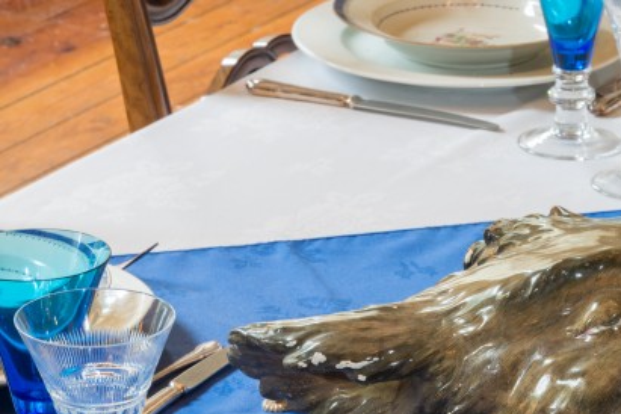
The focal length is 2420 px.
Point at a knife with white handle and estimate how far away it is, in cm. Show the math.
Pixel: (364, 103)
Endpoints: (247, 85), (500, 127)
Size in pixels = √((500 - 247)² + (127 - 85)²) = 256 px
Real size ≈ 19.8 cm
Distance from the camera = focal length · real size / size in pixels = 2420 · 19.8 / 256 = 187.2 cm
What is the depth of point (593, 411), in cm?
111.6
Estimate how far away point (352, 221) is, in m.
1.673
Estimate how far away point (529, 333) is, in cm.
113.8
